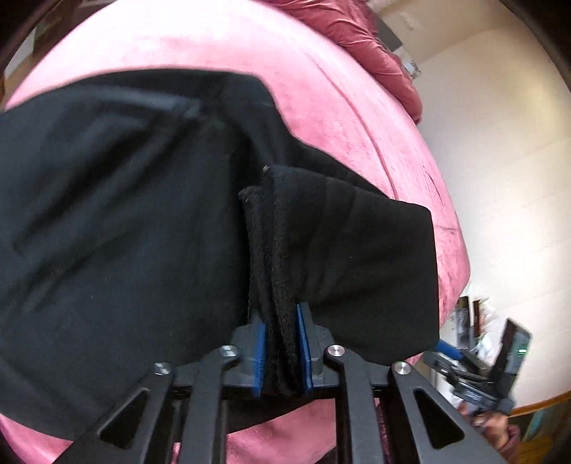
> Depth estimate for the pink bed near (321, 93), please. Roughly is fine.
Approximately 12in.
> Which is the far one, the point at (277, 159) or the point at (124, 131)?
The point at (277, 159) is the farther one.
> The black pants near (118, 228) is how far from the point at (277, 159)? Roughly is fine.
I'd say 5in.
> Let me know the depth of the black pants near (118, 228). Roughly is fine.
About 4in.
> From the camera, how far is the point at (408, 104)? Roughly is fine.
38in or so.
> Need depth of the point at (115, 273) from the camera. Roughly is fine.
Approximately 4in.
